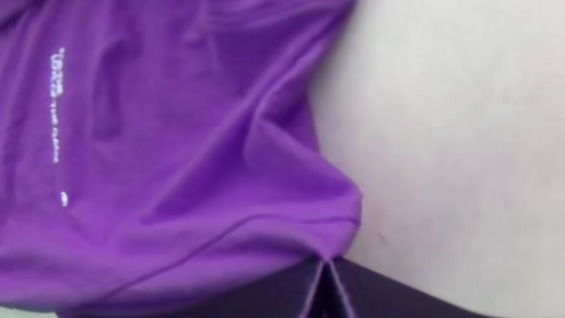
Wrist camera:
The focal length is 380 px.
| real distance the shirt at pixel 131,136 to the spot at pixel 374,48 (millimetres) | 140 |
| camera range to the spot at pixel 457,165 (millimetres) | 156 |
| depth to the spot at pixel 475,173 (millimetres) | 154 |
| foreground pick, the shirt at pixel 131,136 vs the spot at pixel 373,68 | spot at pixel 373,68 |
